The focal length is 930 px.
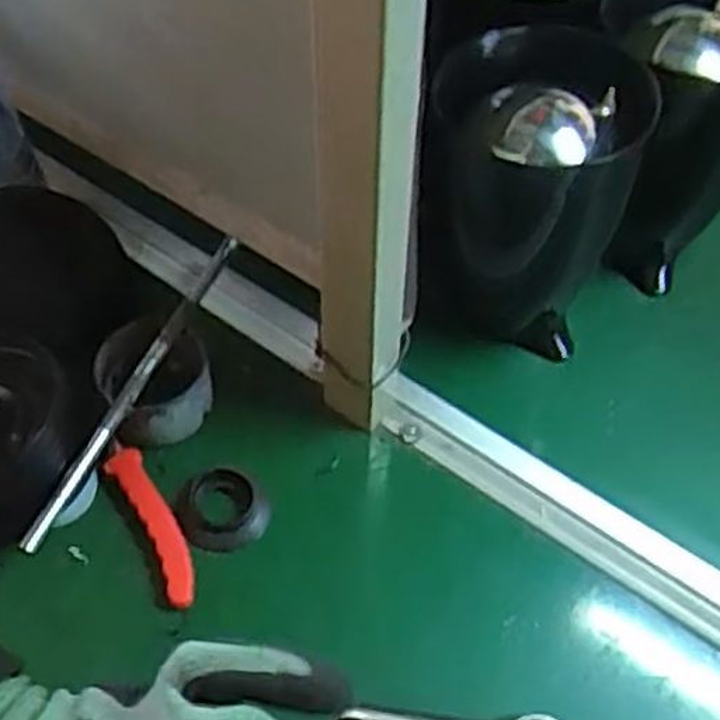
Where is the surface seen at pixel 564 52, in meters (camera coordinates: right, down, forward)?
(0.128, -0.193, 0.602)

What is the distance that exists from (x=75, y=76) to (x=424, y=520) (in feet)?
1.307

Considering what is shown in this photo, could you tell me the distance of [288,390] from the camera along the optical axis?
0.664 metres

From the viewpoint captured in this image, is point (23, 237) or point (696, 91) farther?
point (23, 237)

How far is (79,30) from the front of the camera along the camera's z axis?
62.1cm

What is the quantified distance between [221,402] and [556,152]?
0.273 m

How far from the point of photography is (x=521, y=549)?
59.9 cm

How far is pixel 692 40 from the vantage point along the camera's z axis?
2.098 ft

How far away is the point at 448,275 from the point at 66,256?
273 millimetres

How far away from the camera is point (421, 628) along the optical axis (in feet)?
1.927

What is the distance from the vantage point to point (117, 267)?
0.694 m

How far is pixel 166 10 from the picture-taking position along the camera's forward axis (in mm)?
556

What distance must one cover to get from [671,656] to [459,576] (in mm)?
134

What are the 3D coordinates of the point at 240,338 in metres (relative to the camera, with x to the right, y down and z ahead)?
(-0.089, -0.016, 0.692)

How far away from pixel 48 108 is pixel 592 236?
0.411 metres

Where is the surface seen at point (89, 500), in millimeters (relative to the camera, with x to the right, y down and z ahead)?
(-174, 90, 592)

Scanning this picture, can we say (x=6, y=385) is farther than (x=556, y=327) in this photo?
No

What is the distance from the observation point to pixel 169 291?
708mm

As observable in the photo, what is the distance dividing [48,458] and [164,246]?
220 millimetres

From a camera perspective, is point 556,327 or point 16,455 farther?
point 556,327

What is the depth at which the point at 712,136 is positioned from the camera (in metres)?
0.594
